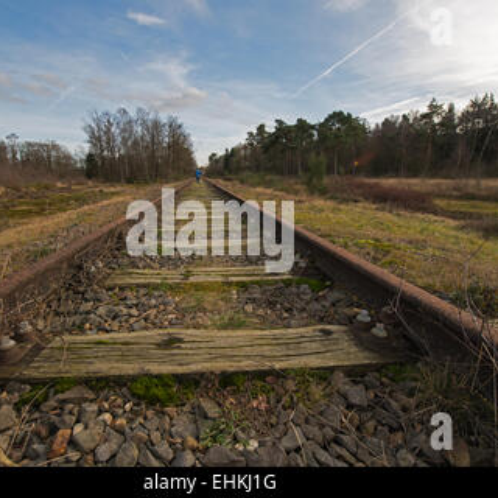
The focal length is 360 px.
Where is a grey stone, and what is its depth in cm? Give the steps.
Pixel: (223, 458)
Opposite edges: (204, 456), (245, 459)
Apparent size = √((245 − 204)² + (459 − 456)²) = 41 px
Real size ≈ 8.9 cm
Distance = focal length × real size ÷ apparent size = 360 × 8.9 ÷ 41 = 78.1 cm
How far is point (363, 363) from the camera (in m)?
1.07
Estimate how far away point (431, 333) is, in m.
1.11
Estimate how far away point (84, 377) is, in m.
1.02
